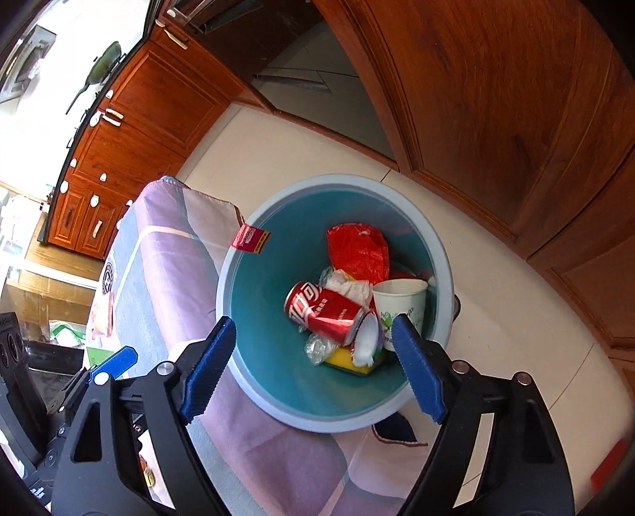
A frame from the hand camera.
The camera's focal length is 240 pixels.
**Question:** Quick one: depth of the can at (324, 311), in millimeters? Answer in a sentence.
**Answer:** The can at (324, 311) sits 289 mm from the camera.

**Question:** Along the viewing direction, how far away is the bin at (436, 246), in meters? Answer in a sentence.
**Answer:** The z-distance from the camera to the bin at (436, 246) is 0.158 m.

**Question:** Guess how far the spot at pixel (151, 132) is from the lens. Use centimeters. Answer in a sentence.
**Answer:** Relative to the camera, the spot at pixel (151, 132) sits at a depth of 93.1 cm.

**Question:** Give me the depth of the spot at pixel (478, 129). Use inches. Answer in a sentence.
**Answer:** The estimated depth of the spot at pixel (478, 129) from the camera is 8.7 in.

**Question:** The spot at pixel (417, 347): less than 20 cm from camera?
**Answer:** yes

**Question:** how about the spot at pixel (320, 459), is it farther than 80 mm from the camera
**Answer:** yes

